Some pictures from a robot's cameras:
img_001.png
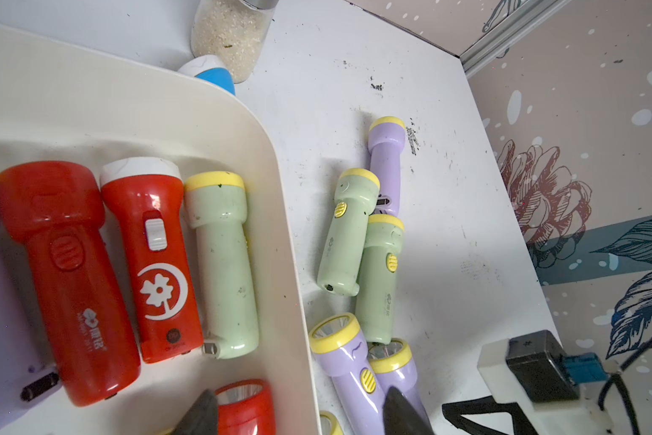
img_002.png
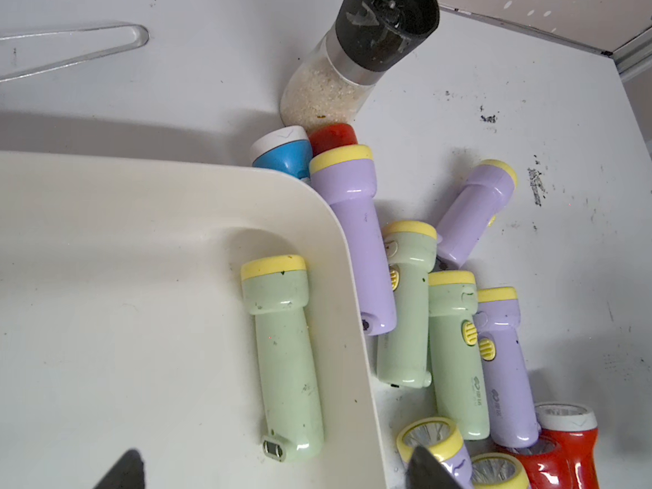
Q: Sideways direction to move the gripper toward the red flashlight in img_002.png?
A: right
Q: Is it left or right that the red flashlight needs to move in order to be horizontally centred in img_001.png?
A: right
